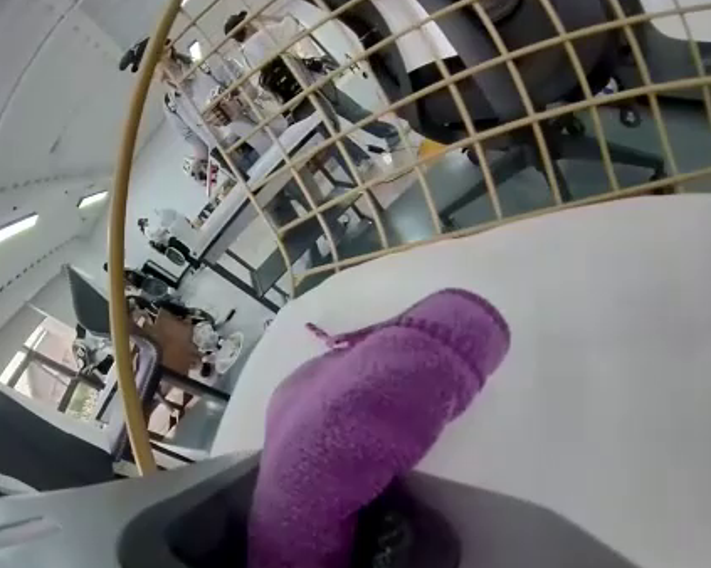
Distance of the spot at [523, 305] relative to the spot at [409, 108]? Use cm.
48.8 centimetres

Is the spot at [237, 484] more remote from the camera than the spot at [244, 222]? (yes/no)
No

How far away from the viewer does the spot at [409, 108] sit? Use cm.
46.2 centimetres

